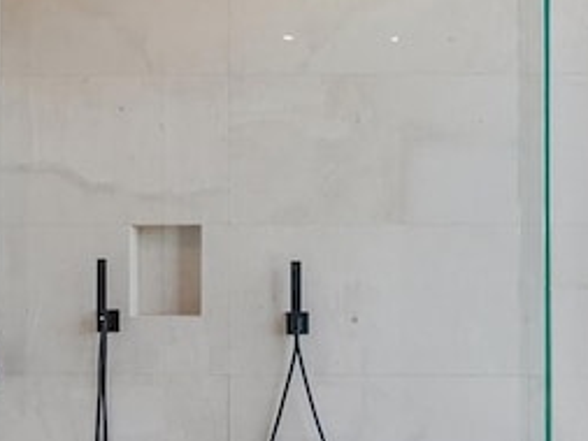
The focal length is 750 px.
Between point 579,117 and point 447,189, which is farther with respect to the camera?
point 579,117

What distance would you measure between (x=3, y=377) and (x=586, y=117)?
5.57 ft

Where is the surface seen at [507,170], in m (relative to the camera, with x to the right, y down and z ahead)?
(0.48, -0.11, 1.67)

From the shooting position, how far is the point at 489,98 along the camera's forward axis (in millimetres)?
1716

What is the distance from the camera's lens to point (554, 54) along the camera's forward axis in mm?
2174

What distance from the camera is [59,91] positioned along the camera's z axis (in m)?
1.78

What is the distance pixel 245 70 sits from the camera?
1783mm

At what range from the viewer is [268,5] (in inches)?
71.1

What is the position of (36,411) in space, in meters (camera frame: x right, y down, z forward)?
(-0.59, 0.45, 1.75)

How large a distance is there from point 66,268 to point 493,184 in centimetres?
99

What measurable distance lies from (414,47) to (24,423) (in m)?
1.26

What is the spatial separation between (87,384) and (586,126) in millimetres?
1526

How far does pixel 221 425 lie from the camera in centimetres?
173

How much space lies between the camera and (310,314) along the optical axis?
5.76ft

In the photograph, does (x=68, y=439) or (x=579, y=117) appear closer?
(x=68, y=439)

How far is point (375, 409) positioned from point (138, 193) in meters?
0.75

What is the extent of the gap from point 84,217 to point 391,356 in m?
0.78

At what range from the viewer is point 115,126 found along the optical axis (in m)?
1.78

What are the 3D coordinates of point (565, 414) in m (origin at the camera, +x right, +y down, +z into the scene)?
(0.78, 0.56, 2.08)

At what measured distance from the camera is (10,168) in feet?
5.78
